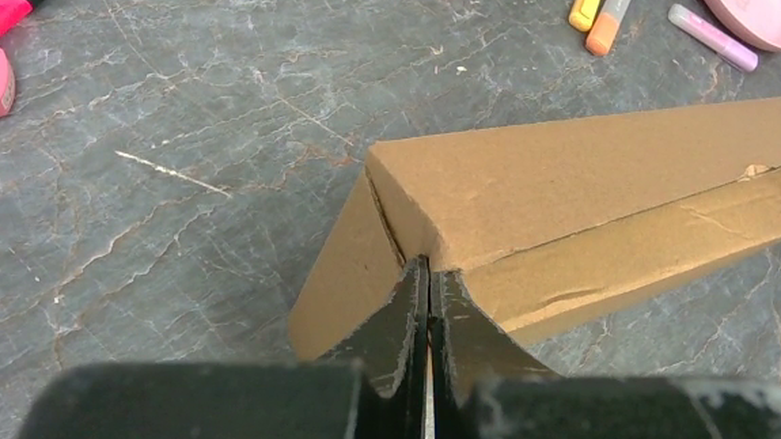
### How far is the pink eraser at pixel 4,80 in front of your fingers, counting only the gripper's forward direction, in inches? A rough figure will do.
The approach-axis offset between the TCP and the pink eraser at pixel 4,80 is 6in.

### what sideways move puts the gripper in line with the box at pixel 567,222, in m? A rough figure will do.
The lateral shift required before the jaws line up with the box at pixel 567,222 is 0.04m right.

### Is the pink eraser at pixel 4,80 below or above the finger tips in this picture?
The pink eraser at pixel 4,80 appears above the finger tips in the picture.

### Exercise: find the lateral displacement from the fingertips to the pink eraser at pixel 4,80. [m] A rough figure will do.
I need to move sideways to line up with the pink eraser at pixel 4,80, and the move is 0.22m left.

